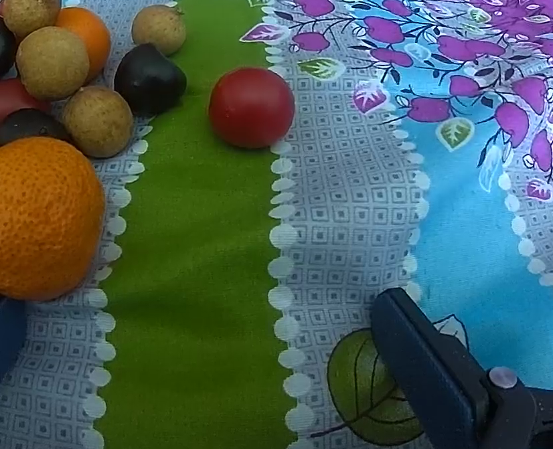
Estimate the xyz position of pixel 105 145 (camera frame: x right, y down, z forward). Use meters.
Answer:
(-0.054, -0.025, 0.121)

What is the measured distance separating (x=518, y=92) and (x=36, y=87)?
183mm

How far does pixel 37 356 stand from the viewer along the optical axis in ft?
0.287

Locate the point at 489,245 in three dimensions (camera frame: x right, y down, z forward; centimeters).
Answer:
(7.2, 0.9, 12.5)

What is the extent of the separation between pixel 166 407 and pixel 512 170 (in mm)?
142

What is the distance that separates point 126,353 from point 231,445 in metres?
0.034

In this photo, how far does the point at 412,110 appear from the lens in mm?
145

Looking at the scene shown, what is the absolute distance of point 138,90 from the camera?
0.419 feet

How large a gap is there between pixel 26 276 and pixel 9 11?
0.097m

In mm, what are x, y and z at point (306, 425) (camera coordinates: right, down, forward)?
(9, 49, 91)

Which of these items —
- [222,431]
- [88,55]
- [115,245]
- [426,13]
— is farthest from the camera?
[426,13]

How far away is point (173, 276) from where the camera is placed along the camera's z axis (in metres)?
0.104

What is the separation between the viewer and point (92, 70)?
13.7 centimetres

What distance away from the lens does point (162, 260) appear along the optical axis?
0.107 m

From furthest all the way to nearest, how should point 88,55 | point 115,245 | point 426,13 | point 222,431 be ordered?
point 426,13, point 88,55, point 115,245, point 222,431

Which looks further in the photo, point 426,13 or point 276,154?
point 426,13

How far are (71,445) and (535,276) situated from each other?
143 mm

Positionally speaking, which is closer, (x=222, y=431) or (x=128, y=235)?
(x=222, y=431)

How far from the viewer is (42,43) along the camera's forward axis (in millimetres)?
108

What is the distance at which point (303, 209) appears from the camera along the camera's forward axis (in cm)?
11.9

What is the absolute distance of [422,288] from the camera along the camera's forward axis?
11.5 centimetres

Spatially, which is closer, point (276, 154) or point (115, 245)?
point (115, 245)

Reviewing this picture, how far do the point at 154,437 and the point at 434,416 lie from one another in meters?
0.062
